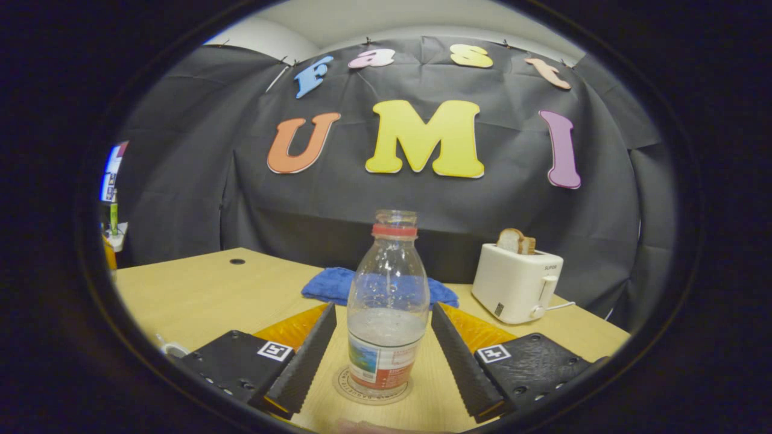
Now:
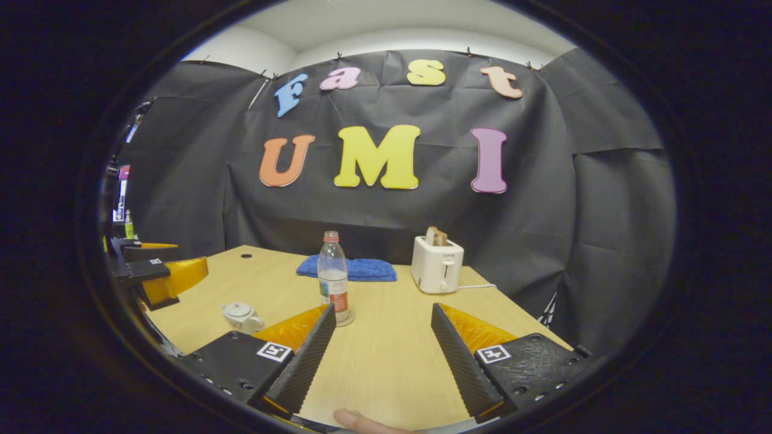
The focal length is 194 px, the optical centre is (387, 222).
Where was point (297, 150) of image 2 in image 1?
[317, 130]
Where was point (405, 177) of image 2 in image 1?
[466, 161]
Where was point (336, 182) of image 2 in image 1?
[369, 167]
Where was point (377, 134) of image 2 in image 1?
[424, 109]
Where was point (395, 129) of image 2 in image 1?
[448, 104]
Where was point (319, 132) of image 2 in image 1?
[347, 109]
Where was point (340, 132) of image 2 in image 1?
[375, 107]
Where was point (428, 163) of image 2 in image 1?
[493, 147]
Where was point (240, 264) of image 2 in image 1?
[229, 271]
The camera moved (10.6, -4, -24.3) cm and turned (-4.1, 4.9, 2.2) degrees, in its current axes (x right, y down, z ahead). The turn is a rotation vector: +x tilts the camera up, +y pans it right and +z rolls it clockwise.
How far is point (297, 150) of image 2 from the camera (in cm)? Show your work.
Match in image 1: (317, 130)
Lens distortion: too large to triangulate
Depth by eye: about 84.4 cm
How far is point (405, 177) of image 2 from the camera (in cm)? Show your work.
Match in image 1: (466, 161)
Lens distortion: too large to triangulate
Depth by eye: about 74.9 cm
